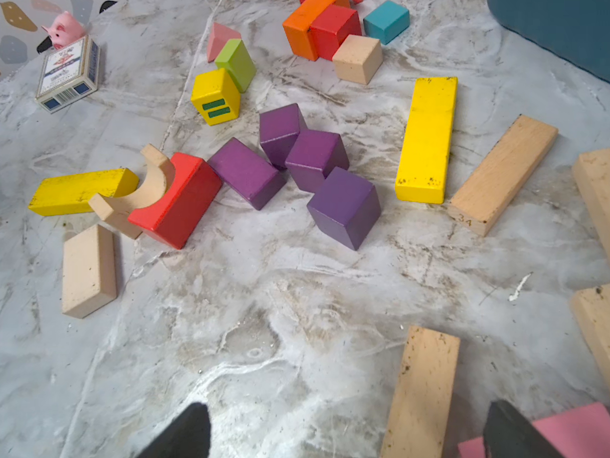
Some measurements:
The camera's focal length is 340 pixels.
### Would a 10 centimetres advance of the gripper leave its fingertips short of the spot where they're even with the small yellow cube at column 214, row 97?
yes

### I'm trying to figure out which is closer to the gripper's fingertips, the red arch block at column 168, row 220 or the long yellow bar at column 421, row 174. Which is it?
long yellow bar

### quick one: does the long yellow bar move right or left to get to the small yellow cube at column 214, row 97?
left

